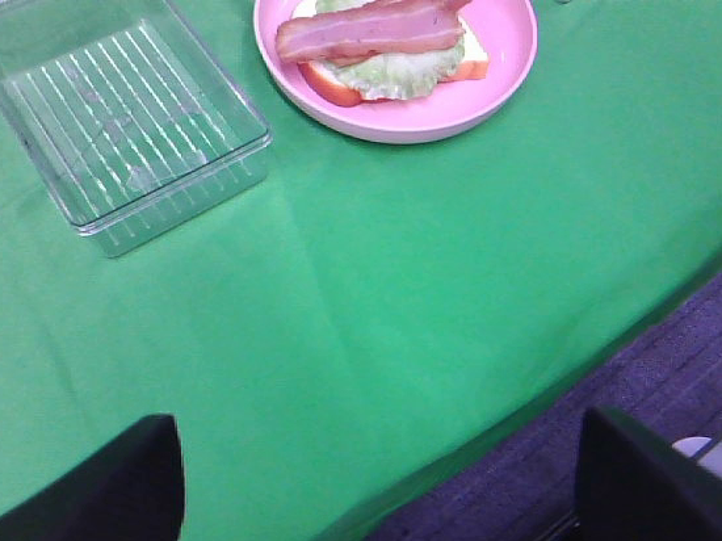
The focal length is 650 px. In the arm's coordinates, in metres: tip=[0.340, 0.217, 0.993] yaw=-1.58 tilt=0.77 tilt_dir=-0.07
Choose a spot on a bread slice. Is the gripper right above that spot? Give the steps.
Bread slice: at (318, 75)
Spot straight below the gripper: (335, 527)
Gap right in the picture ≈ -0.025 m
Gap up in the picture ≈ 0.304 m
Picture right, in the arm's axes = (cos(yaw), sin(yaw)) = (cos(-1.58), sin(-1.58)) = (-0.009, -1.000)
Picture up, in the arm's axes = (-sin(yaw), cos(yaw)) = (1.000, -0.009)
Move = gap right × picture right + gap up × picture up = -0.025 × (-0.009, -1.000) + 0.304 × (1.000, -0.009) = (0.304, 0.022) m
Goal = tip + move = (0.340, 0.217) + (0.304, 0.022) = (0.644, 0.239) m
Length of the move = √(0.304² + 0.022²) = 0.305 m
Lined up (within 0.02 m)? 0.305 ≥ 0.02, so no
